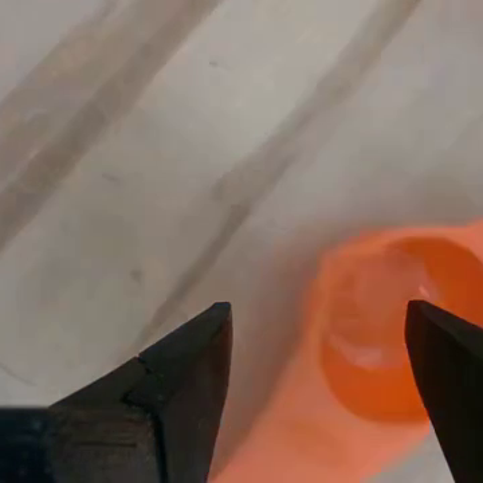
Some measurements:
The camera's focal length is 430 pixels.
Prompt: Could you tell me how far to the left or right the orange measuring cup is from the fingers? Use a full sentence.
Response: The lateral move that lines the hand up with the orange measuring cup is 0.8 cm to the right.

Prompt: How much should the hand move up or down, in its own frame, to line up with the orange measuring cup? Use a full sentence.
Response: In the tool frame, the up-or-down offset from the tool line to the orange measuring cup is 3.2 cm down.

